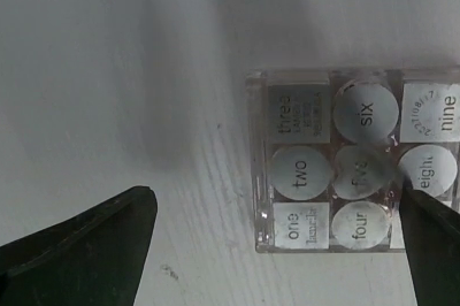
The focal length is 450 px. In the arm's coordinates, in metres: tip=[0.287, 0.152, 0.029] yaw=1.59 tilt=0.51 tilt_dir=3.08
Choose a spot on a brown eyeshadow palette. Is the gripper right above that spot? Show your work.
Brown eyeshadow palette: pixel (339, 136)
Going straight down, the gripper lands at: (275, 194)
Offset right in the image ≈ 0.020 m
Offset up in the image ≈ 0.022 m
Image right, in the arm's axes = (cos(yaw), sin(yaw)) = (cos(1.59), sin(1.59)) = (-0.019, 1.000)
Image up, in the arm's axes = (-sin(yaw), cos(yaw)) = (-1.000, -0.019)
Move = offset right × image right + offset up × image up = 0.020 × (-0.019, 1.000) + 0.022 × (-1.000, -0.019) = (-0.022, 0.020) m
New position = tip + move = (0.287, 0.152) + (-0.022, 0.020) = (0.265, 0.172) m
Distance to move = √((-0.022)² + 0.020²) = 0.030 m
Lined up (within 0.02 m)? 0.030 ≥ 0.02, so no
